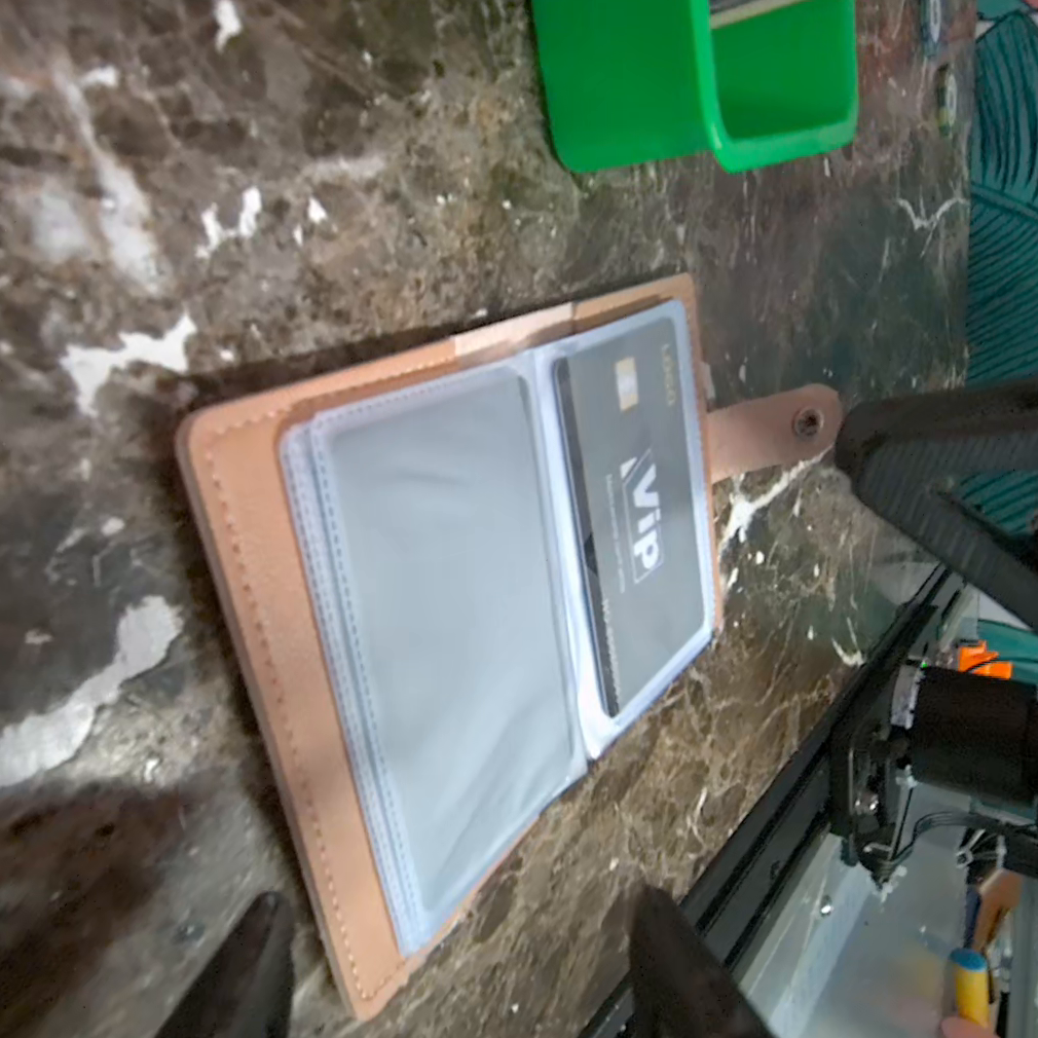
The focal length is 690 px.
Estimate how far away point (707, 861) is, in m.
0.245
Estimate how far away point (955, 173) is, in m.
0.461
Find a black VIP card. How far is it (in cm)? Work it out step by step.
Position in the image: (622, 401)
Edges: (613, 336), (662, 668)
Apparent span = sqrt((662 - 613)**2 + (668 - 336)**2) = 336 px
Real span ~ 8.5 cm
Distance = focal length * real span / apparent span = 690 * 8.5 / 336 = 17.5 cm
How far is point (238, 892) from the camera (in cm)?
11.3
